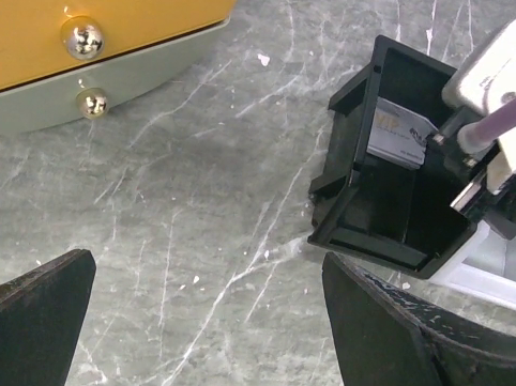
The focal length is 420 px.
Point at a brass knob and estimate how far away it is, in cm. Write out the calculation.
Location: (80, 33)
Opposite edges: (64, 44), (101, 32)
Size in the image = √((101 − 64)² + (44 − 32)²) = 39 px
Physical size ≈ 2.0 cm
Distance from the camera = focal length × physical size ÷ size in the image = 420 × 2.0 ÷ 39 = 21.5 cm
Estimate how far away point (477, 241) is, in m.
0.345
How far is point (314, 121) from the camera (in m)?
0.412
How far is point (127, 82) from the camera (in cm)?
31.4
